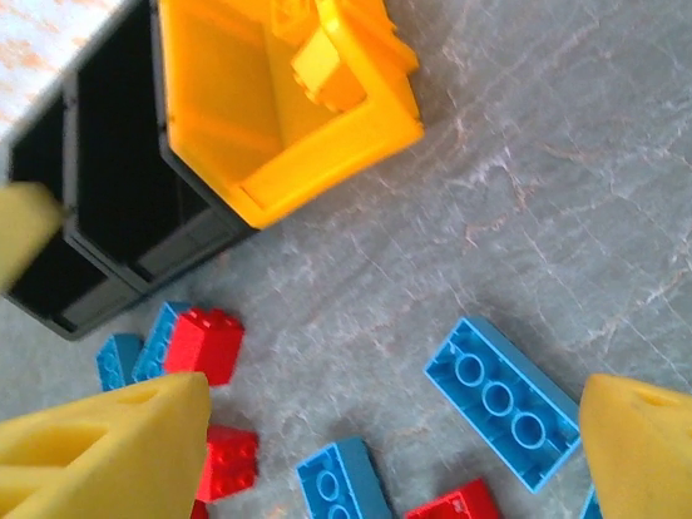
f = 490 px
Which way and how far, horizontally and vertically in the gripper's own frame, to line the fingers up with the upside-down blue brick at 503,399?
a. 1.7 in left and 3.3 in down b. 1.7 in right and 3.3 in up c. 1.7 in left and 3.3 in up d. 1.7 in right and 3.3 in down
d. 1.7 in right and 3.3 in down
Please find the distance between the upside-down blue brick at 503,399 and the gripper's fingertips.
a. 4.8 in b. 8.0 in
a. 4.8 in
